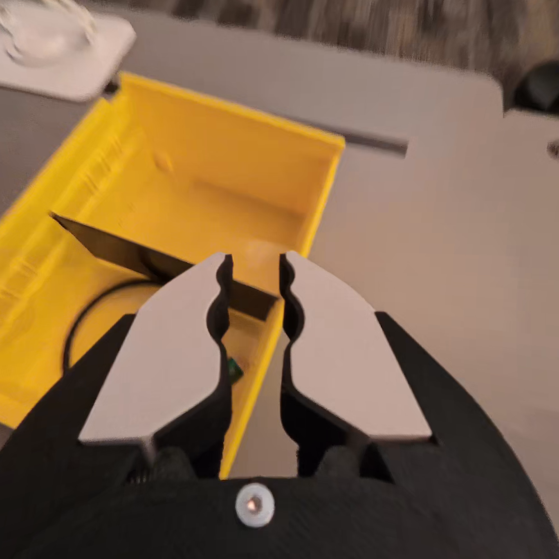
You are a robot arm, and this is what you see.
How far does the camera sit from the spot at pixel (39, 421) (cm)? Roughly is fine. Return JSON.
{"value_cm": 6}
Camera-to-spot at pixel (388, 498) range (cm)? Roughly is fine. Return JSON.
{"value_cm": 5}
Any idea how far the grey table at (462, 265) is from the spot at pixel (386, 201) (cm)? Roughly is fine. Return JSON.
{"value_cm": 11}
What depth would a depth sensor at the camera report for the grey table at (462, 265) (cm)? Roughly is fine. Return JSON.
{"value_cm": 36}
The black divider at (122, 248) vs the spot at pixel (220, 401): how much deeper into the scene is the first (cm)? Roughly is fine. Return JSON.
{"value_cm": 20}
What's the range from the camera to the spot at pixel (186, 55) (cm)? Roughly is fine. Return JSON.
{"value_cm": 46}
